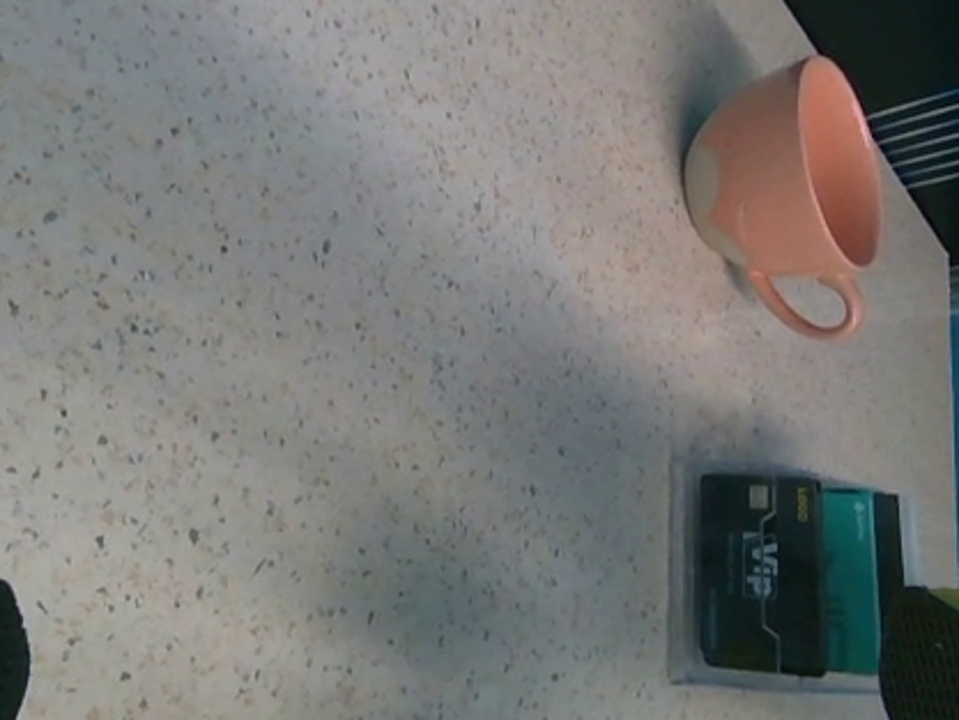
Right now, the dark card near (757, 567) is 0.384 m from the gripper tips.
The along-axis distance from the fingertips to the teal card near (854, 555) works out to 0.273 m.
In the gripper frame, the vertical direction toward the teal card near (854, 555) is down.
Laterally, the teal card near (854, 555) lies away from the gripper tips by 0.200 m right.
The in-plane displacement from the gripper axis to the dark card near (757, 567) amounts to 0.148 m right and 0.239 m down.
